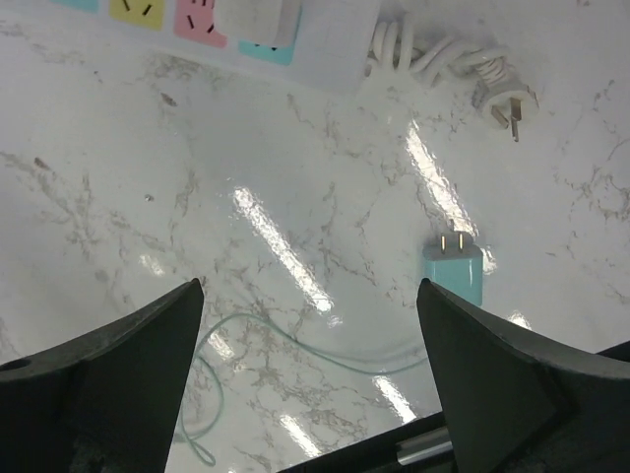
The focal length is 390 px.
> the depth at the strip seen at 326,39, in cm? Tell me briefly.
That's 23.0cm.
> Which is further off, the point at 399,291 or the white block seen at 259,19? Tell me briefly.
The point at 399,291 lies farther out.
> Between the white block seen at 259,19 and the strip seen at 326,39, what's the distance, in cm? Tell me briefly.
4.1cm or so.
